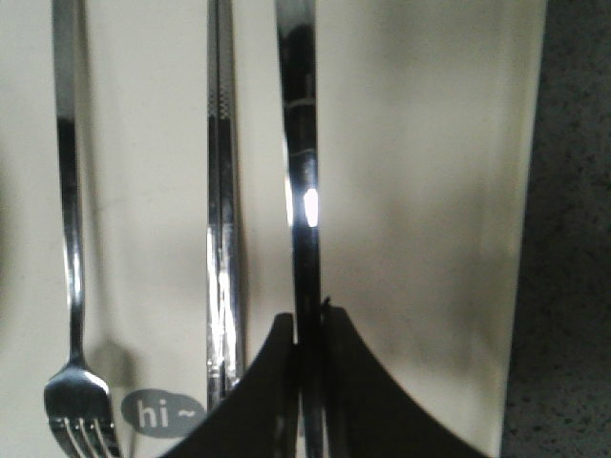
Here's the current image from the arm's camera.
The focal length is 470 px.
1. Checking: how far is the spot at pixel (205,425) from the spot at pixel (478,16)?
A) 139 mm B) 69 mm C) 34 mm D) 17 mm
A
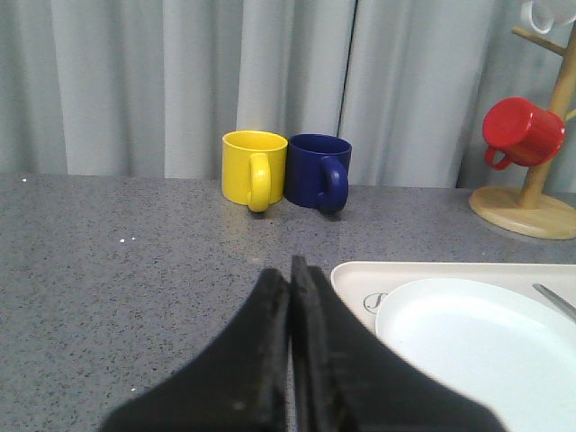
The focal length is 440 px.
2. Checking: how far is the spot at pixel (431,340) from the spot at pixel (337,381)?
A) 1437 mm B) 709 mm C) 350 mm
C
